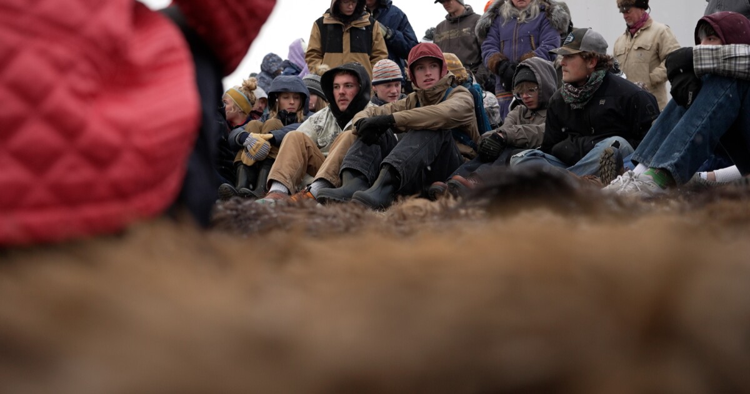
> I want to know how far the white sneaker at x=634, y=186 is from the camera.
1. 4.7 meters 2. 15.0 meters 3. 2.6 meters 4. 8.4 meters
1
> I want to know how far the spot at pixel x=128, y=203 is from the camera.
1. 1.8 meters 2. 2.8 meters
2
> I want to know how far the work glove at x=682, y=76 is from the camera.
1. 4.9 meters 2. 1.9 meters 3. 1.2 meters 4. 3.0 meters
1
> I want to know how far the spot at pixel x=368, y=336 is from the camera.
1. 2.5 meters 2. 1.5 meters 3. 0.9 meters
1
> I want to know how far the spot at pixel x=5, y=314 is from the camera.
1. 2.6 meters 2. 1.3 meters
1
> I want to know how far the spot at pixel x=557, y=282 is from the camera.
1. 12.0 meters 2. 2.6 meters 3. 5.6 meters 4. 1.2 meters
2
